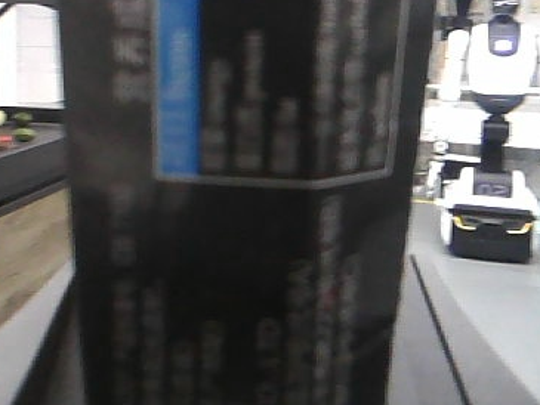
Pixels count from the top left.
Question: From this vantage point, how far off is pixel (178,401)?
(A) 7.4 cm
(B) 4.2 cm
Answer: A

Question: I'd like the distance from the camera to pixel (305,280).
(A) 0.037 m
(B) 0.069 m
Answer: B

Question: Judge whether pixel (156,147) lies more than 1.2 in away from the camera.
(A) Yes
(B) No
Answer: A

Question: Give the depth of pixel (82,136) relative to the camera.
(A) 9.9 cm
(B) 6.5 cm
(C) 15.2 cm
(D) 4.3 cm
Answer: B

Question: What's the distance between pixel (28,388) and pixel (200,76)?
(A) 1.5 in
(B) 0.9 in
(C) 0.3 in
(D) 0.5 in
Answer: A

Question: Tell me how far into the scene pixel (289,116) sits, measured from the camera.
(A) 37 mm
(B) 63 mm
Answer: B

